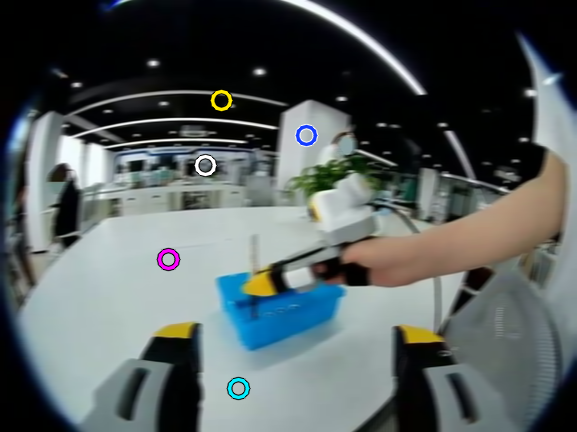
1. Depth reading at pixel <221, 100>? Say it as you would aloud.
Ten feet
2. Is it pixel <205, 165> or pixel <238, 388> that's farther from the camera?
Pixel <205, 165>
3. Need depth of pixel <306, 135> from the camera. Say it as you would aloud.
Nine feet
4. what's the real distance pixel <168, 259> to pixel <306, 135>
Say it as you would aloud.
Ten feet
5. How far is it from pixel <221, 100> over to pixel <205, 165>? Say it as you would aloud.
Six feet
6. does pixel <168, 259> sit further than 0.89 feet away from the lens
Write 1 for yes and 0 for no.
1
